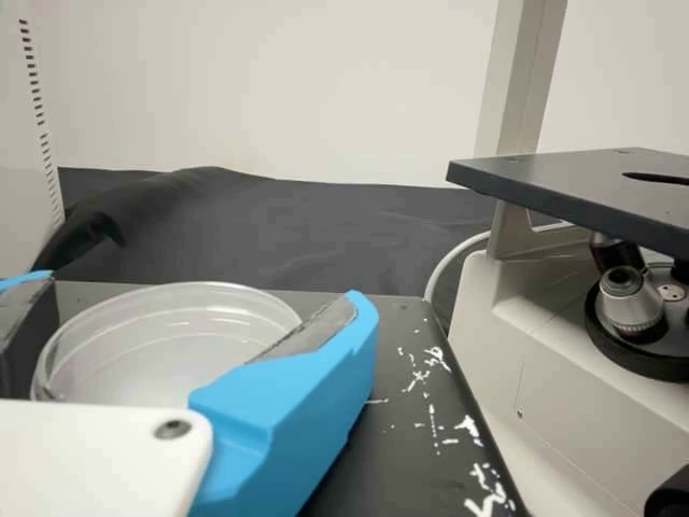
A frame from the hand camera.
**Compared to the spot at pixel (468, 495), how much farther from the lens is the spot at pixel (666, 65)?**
Approx. 81.9 centimeters.

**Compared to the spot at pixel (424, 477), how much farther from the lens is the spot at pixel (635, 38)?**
Approx. 80.5 centimeters.

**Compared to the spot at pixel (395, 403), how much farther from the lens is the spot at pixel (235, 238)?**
Approx. 56.8 centimeters.

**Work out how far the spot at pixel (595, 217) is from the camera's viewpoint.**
Approx. 19.1 centimeters.

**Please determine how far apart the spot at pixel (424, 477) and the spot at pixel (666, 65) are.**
Approx. 112.3 centimeters.

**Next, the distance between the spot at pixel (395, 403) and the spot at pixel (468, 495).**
Approx. 3.9 centimeters.

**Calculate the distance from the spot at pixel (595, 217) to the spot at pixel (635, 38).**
Approx. 98.2 centimeters.

